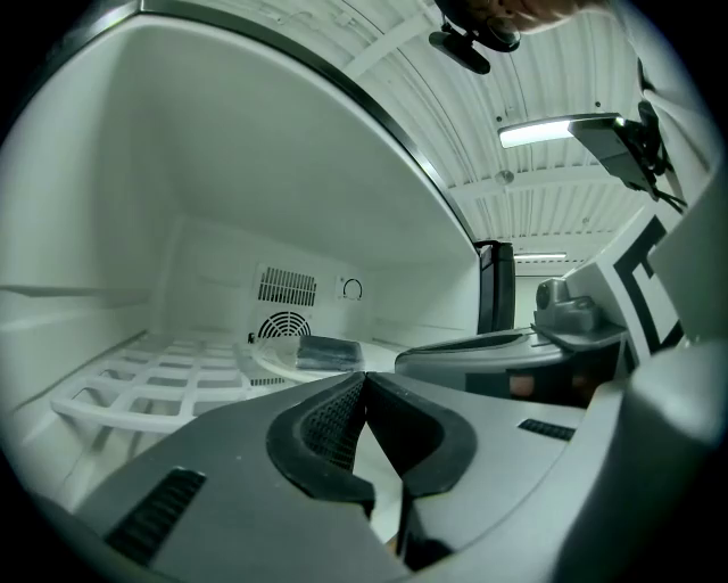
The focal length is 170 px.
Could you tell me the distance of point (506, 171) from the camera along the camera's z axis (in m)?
2.05

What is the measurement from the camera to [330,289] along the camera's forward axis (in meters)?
0.30

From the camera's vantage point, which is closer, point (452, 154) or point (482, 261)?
point (482, 261)

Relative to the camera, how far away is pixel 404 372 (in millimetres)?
107

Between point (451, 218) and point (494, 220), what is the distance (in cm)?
458.0

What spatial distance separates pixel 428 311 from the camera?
0.29m

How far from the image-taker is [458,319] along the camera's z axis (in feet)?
0.83

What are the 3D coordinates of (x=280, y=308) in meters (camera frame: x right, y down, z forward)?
(-0.126, 0.023, 0.239)

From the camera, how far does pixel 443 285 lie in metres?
0.27

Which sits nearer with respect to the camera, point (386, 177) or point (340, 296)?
point (386, 177)

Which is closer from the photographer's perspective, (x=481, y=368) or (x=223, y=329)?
(x=481, y=368)

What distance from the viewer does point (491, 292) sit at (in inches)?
9.54

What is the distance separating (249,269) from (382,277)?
0.799 ft

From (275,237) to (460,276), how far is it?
285mm

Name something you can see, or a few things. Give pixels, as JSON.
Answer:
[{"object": "white plate", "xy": [278, 358]}, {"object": "white wire shelf", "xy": [149, 383]}]

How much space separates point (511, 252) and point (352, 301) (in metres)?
0.30

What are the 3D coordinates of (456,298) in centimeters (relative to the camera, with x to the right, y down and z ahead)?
(14.8, 1.0, 25.9)

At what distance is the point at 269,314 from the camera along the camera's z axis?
0.745 feet
